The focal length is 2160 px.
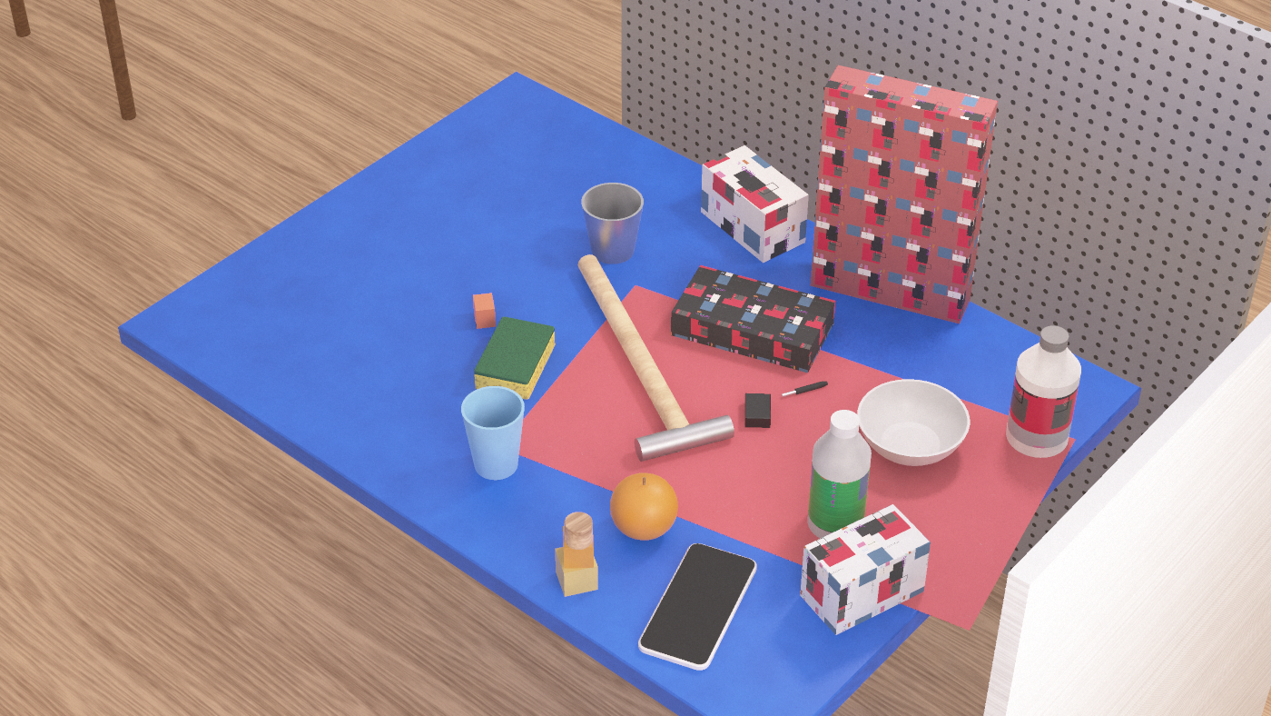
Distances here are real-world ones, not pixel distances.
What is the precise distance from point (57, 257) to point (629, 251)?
1491 mm

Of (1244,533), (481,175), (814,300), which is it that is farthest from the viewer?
(481,175)

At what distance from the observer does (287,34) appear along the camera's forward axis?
14.042 ft

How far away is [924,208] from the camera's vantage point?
2494mm

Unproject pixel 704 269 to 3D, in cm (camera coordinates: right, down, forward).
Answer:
(8.3, -10.7, 260.0)

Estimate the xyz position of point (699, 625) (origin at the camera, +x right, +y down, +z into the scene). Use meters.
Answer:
(0.066, 0.275, 2.223)

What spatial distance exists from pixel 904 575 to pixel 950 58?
813mm

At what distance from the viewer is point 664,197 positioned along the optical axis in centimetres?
276.6

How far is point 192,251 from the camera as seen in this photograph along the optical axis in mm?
3779

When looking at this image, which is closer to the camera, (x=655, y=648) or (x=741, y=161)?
(x=655, y=648)

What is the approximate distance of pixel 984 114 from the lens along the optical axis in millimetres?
2400

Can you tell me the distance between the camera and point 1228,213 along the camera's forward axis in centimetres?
258.8

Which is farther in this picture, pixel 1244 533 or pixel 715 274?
pixel 715 274

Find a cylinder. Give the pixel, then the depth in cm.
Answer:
[578, 531], 220.3 cm

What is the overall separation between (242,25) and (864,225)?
2113 millimetres

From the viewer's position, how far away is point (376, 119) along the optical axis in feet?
13.35

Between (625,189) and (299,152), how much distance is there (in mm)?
1476

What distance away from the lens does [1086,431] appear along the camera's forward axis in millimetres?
2449
